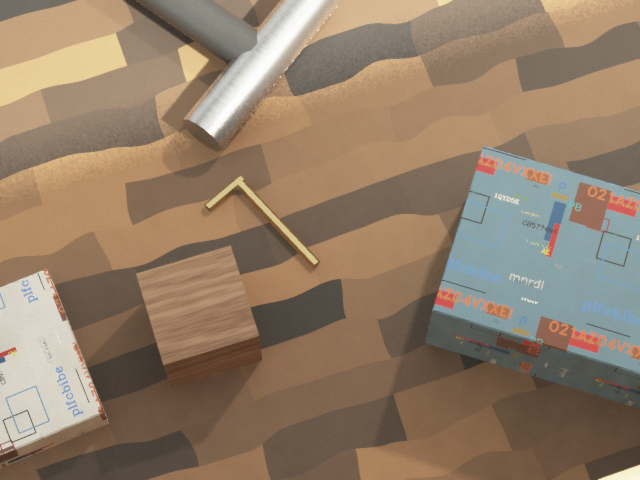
Prompt: I'd like to know the distance between the hex key located at (266, 213) and the block located at (200, 316).
Response: Approximately 8.9 centimeters.

Prompt: Estimate the true distance between the spot at pixel (344, 310) and the spot at pixel (219, 114).
Response: Roughly 12.5 centimeters.

Prompt: Depth of the spot at pixel (254, 132) from the viewer?
Response: The spot at pixel (254, 132) sits about 96.2 centimeters away.

Prompt: Camera-to-spot at pixel (344, 310) range?
Response: Its depth is about 93.1 centimeters.

Prompt: Based on this photo, what's the distance between the spot at pixel (342, 110) and the spot at pixel (194, 117)?
Response: Estimated: 8.5 centimeters.

Prompt: Depth of the spot at pixel (186, 340) from the viewer?
Response: Somewhere near 87.3 centimeters.

